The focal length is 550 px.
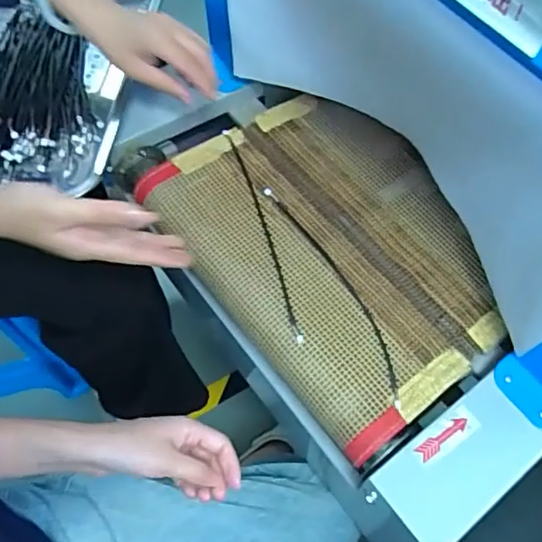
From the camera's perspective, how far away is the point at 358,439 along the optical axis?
1.612ft

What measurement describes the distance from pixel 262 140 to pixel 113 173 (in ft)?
0.58

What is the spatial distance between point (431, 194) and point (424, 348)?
20.4 cm

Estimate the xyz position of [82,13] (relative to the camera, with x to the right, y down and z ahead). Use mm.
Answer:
(-194, -270, 623)

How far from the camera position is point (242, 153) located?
660 mm

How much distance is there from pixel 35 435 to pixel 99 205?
7.15 inches

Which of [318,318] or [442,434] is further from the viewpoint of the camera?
[318,318]

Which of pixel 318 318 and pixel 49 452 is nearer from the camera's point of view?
pixel 49 452

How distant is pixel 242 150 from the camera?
0.66 meters

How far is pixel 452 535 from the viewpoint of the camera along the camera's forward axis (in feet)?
1.41

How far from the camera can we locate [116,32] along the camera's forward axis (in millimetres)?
611

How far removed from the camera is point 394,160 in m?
0.66

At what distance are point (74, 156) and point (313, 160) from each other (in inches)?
10.39

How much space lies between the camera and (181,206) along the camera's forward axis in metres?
0.62

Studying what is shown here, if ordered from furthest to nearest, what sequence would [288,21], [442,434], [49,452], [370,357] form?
[288,21] → [370,357] → [442,434] → [49,452]

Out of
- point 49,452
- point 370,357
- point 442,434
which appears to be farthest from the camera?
point 370,357

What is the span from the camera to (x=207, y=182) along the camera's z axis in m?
0.64

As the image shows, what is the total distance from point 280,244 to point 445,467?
283 mm

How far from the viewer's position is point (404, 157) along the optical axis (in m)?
0.66

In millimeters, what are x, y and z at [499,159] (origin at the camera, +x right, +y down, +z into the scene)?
(197, -95, 452)

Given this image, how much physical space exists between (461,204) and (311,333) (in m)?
0.21

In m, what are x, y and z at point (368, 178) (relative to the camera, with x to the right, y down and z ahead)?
(0.118, -0.109, 0.645)

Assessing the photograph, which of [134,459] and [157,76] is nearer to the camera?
[134,459]
